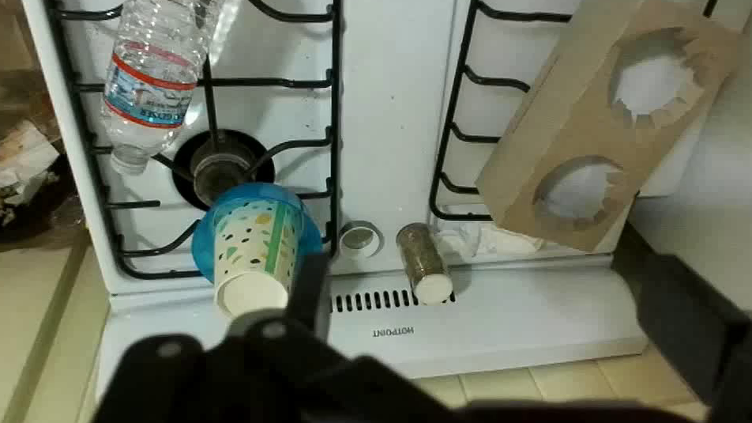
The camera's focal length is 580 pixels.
I'd like to know the width of the spice jar @ (422, 258).
[1] 40 millimetres
[2] 20 millimetres
1
How far does the spice jar @ (422, 258) lie from the point of view of this shot?
[1] 163 millimetres
[2] 252 millimetres
[3] 387 millimetres
[4] 596 millimetres
4
